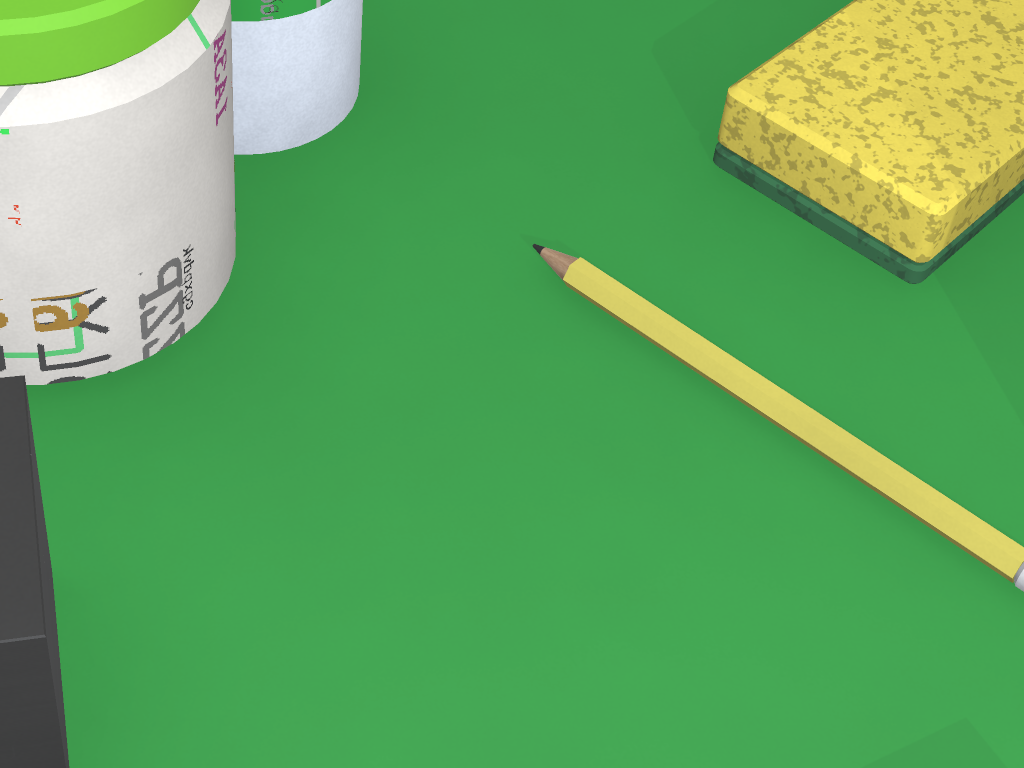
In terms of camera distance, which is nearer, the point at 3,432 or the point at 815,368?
the point at 3,432

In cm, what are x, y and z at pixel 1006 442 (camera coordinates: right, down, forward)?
(11.1, 1.3, 42.4)

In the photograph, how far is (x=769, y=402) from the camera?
417 millimetres

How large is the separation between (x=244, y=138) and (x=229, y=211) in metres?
0.052

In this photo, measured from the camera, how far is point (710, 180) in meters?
0.477

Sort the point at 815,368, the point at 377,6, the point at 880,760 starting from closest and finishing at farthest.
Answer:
the point at 880,760 → the point at 815,368 → the point at 377,6

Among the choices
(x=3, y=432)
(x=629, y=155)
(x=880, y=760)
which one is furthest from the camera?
(x=629, y=155)

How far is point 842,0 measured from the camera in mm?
537

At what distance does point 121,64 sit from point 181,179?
33mm

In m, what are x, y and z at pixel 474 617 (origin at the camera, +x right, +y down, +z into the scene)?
(-0.007, 0.047, 0.378)

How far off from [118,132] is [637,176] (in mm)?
156

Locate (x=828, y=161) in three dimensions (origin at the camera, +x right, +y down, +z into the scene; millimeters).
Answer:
(76, -53, 453)

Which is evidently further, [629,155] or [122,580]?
[629,155]

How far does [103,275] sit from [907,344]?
18.5 cm

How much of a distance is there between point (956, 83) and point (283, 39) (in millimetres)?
167

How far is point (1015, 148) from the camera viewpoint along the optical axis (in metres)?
0.459

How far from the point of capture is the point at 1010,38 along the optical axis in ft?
1.601

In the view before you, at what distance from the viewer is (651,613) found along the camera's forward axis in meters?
0.383

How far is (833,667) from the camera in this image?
1.238 feet

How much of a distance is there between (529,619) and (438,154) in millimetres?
143

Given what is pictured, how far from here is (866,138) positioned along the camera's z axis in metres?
0.454

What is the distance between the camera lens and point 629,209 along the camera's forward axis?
0.467 metres

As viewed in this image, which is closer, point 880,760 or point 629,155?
point 880,760
